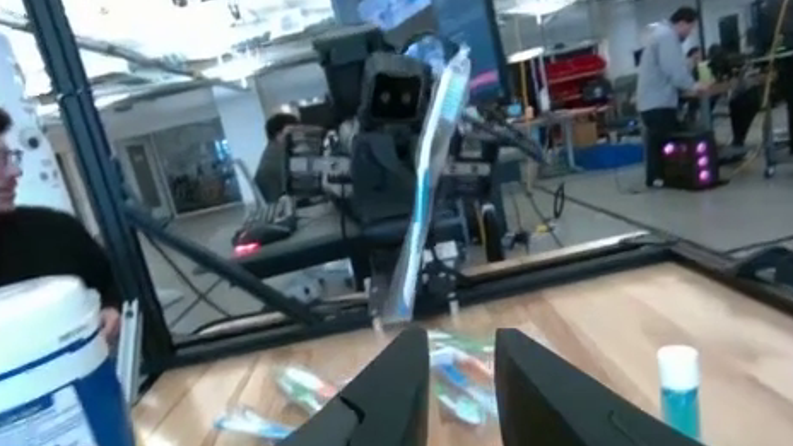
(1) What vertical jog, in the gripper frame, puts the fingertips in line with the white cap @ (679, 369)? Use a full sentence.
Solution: For the arm to point straight at the white cap @ (679, 369), its up/down shift in the gripper's own frame is 12.8 cm down.
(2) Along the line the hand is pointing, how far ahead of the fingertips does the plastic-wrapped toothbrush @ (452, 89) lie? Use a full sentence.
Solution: Along the gripper's pointing direction, the plastic-wrapped toothbrush @ (452, 89) lies ahead of the fingertips by 28.2 cm.
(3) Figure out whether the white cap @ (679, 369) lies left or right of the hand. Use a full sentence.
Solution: With respect to the fingers, the white cap @ (679, 369) is located on the right.
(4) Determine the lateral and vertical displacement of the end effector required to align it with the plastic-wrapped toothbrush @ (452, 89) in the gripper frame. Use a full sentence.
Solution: To line the gripper up with the plastic-wrapped toothbrush @ (452, 89) in its own frame, it should move 1.7 cm right and 2.9 cm up.
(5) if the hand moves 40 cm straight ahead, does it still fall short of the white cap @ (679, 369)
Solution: Nope.
